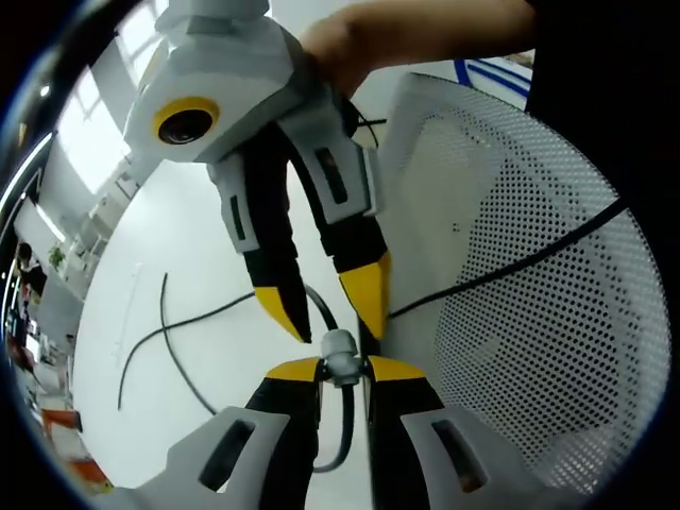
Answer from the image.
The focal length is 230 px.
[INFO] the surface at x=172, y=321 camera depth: 31.4 centimetres
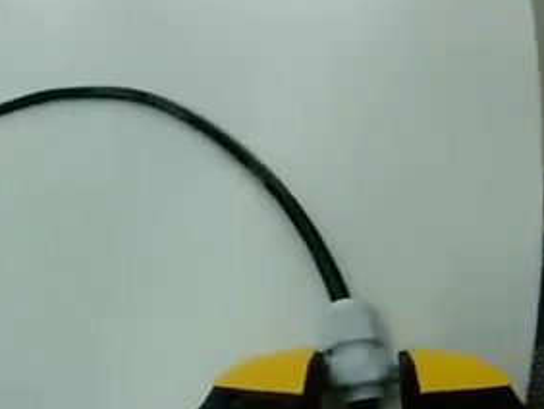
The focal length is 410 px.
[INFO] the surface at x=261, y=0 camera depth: 23.7 centimetres
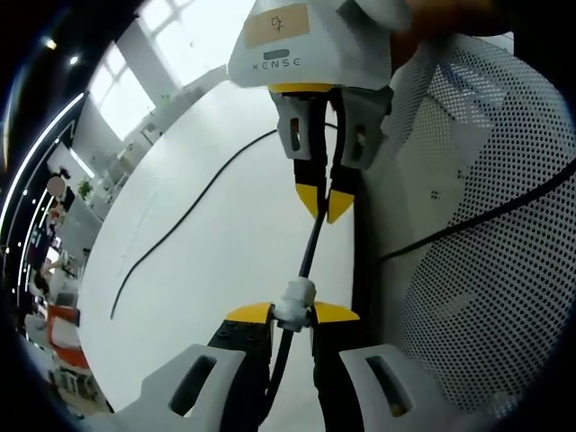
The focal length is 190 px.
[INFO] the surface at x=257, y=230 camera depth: 27.9 centimetres
